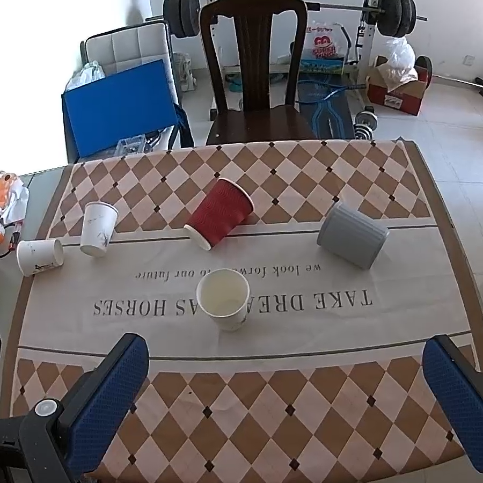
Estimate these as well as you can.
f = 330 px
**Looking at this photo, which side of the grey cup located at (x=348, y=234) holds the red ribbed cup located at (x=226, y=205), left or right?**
left

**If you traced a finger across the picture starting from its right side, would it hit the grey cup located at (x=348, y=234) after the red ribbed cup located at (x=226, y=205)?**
no

